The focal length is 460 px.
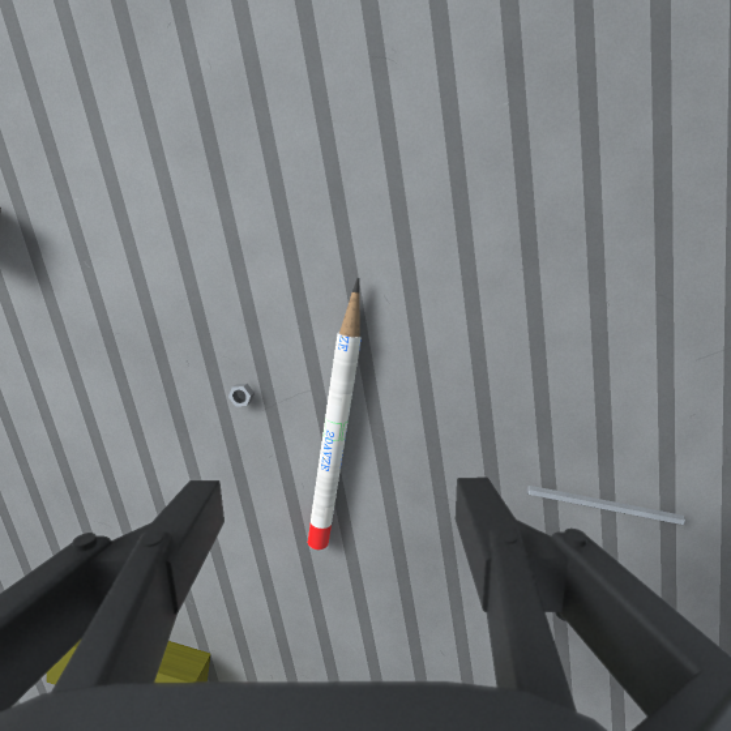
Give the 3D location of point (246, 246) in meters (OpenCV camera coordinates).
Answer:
(-0.052, -0.052, 0.199)

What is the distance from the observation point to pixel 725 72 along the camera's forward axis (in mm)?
159

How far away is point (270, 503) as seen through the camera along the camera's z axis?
0.759 feet

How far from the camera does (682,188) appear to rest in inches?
6.68

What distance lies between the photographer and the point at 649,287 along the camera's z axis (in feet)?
0.591

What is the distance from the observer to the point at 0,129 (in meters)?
0.202

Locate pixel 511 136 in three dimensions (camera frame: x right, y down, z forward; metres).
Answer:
(0.055, -0.087, 0.173)

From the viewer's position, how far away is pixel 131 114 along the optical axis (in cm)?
19.2

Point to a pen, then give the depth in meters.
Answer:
(336, 423), 0.203 meters

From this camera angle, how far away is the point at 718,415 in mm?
189

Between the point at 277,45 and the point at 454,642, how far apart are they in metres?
0.287

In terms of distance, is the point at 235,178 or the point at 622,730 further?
the point at 622,730

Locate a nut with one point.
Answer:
[235, 396]

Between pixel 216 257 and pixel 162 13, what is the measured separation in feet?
0.311

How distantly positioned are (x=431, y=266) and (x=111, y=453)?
0.188 m

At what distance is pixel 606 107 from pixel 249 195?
0.141 m

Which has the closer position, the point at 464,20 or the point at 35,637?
the point at 35,637

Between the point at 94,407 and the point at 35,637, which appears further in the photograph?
the point at 94,407

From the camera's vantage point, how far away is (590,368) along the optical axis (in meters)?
0.191
